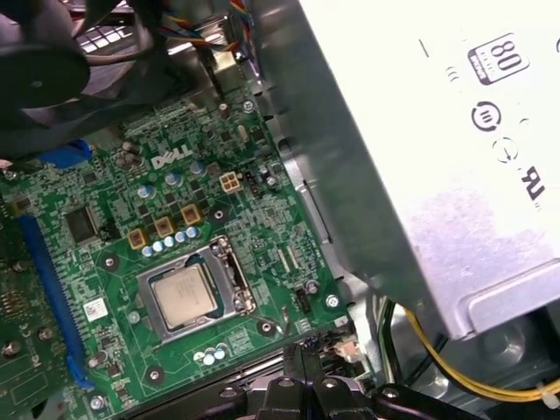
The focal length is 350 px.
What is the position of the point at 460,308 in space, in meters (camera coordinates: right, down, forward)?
(0.038, 0.020, 0.072)

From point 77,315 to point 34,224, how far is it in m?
0.063

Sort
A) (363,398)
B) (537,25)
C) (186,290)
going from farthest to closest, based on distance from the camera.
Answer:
(186,290) → (363,398) → (537,25)

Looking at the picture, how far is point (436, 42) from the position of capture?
75 mm

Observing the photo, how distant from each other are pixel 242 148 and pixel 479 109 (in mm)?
160

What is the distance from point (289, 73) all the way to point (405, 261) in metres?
0.080

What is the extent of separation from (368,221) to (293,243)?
0.116 m

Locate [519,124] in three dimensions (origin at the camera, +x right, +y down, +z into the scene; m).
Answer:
(0.052, -0.019, 0.074)

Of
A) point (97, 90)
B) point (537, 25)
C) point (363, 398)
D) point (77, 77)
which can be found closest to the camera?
point (537, 25)

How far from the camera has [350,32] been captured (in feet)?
0.251

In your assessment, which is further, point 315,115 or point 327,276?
point 327,276

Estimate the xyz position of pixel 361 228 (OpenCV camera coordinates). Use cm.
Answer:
(2.8, 0.5, 11.6)

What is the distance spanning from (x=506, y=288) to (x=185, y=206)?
7.08 inches

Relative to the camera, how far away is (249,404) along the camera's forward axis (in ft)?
0.333

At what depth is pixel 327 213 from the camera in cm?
19.1

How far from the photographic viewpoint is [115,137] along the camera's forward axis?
0.212 m

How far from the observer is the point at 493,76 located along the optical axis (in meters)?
0.075

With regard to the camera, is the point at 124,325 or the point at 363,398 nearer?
the point at 363,398

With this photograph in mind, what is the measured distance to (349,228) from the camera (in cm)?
14.0

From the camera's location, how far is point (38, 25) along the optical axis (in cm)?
11.2

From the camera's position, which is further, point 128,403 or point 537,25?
point 128,403

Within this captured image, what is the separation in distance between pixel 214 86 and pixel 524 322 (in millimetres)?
240

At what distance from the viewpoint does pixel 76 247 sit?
0.218 metres
